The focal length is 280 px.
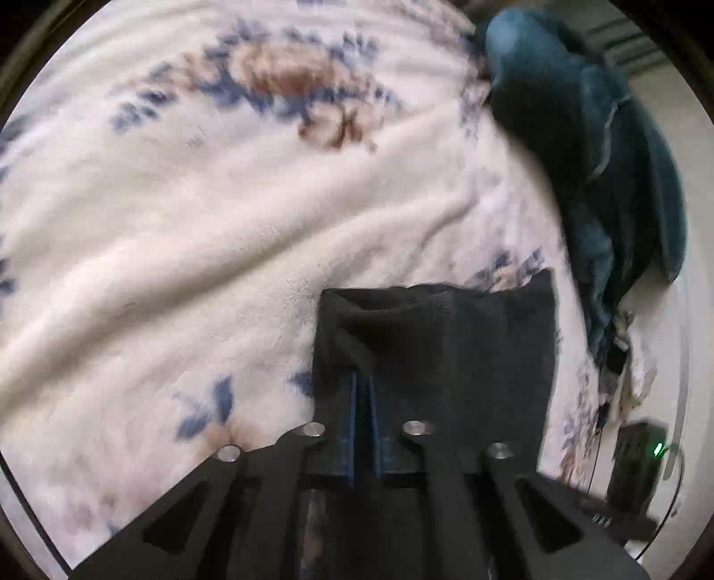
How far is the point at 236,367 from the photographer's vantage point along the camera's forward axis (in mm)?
115

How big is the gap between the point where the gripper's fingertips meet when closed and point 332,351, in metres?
0.018

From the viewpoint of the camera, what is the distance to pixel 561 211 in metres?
0.373

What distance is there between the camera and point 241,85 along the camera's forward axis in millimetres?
132

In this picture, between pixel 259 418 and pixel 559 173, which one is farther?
pixel 559 173

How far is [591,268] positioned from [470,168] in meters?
0.324

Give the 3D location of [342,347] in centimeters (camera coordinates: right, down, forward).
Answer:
(-0.9, 2.1, 13.2)

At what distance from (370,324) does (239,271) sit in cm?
7.0

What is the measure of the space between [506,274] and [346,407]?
0.225 meters

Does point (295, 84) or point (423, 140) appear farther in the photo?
point (423, 140)

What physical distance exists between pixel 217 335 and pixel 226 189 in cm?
7.6

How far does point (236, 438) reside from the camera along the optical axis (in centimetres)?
10.8

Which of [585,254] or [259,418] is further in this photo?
[585,254]

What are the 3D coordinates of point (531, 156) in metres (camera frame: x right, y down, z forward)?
(0.293, -0.254, 0.352)

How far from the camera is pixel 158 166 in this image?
0.347 ft

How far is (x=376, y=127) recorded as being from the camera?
188 millimetres

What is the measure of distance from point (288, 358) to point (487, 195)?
0.832 ft

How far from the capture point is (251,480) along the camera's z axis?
6.0 cm

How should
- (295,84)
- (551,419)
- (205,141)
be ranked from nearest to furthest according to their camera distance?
(205,141) → (295,84) → (551,419)

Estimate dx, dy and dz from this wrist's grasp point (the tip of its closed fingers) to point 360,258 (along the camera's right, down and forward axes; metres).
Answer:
(0.000, -0.061, 0.029)

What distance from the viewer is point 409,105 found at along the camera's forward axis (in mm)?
216

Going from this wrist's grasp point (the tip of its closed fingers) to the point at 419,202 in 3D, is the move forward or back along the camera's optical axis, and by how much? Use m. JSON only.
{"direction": "forward", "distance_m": 0.064}

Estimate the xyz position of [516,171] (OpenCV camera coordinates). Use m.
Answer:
(0.222, -0.189, 0.309)

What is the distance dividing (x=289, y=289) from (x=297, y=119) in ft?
0.393

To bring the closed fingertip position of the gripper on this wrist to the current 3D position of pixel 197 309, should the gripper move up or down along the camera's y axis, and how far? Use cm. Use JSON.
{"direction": "up", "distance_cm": 3.2}

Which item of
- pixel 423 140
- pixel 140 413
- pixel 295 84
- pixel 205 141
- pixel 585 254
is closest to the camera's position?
pixel 140 413

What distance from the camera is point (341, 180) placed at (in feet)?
0.527
